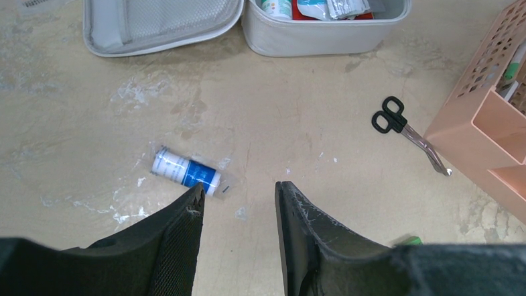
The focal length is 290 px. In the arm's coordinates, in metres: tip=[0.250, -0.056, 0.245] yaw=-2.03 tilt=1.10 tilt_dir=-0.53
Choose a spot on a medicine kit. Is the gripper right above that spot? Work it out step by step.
Medicine kit: pixel (151, 13)
Going straight down, the gripper lands at: (227, 206)
Offset right in the picture ≈ -0.107 m
Offset up in the picture ≈ 0.234 m
Picture right, in the arm's axes = (cos(yaw), sin(yaw)) = (cos(-2.03), sin(-2.03)) = (-0.443, -0.896)
Picture up, in the arm's axes = (-sin(yaw), cos(yaw)) = (0.896, -0.443)
Move = offset right × picture right + offset up × picture up = -0.107 × (-0.443, -0.896) + 0.234 × (0.896, -0.443) = (0.257, -0.008) m
Goal = tip + move = (0.250, -0.056) + (0.257, -0.008) = (0.507, -0.064) m
Length of the move = √(0.257² + (-0.008)²) = 0.257 m
Lined up (within 0.02 m)? 0.257 ≥ 0.02, so no
